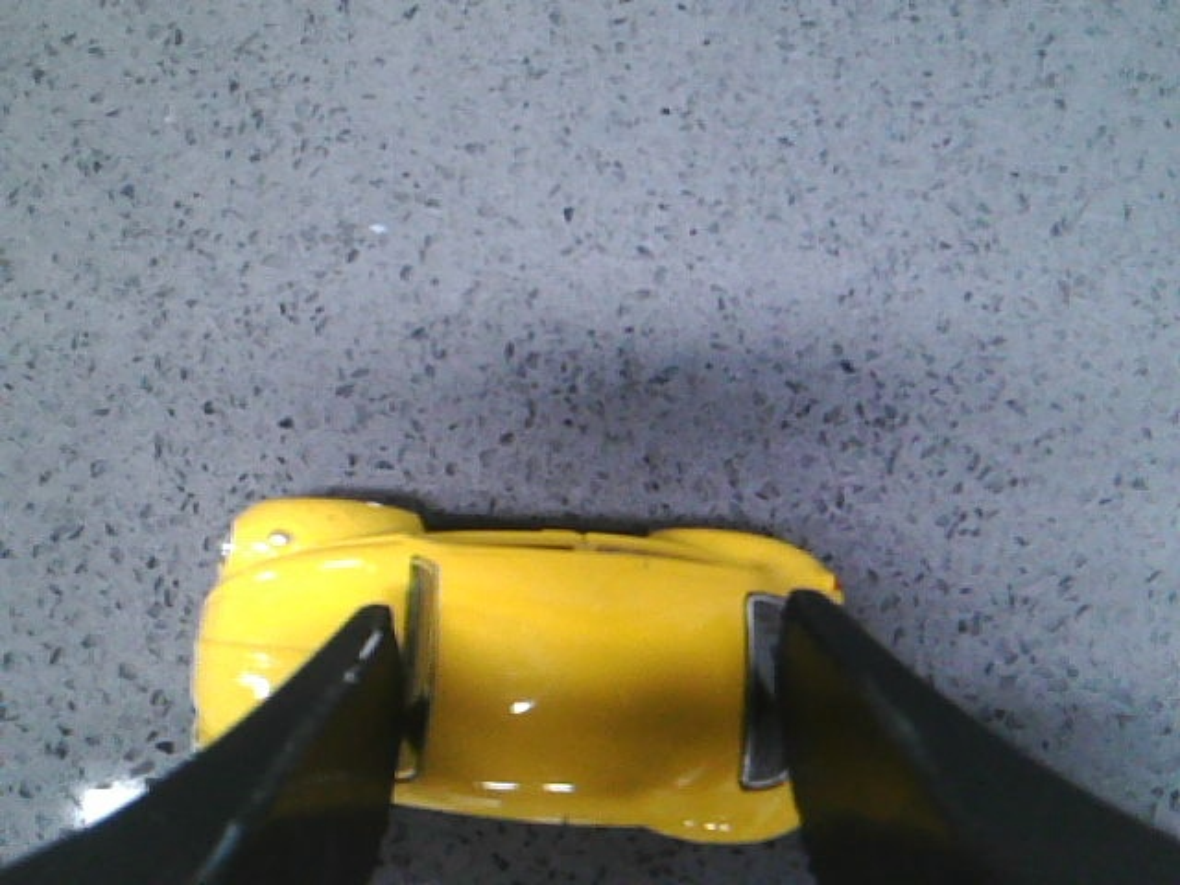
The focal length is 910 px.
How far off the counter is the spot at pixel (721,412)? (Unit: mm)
0
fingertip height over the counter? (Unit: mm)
43
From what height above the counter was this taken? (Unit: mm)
163
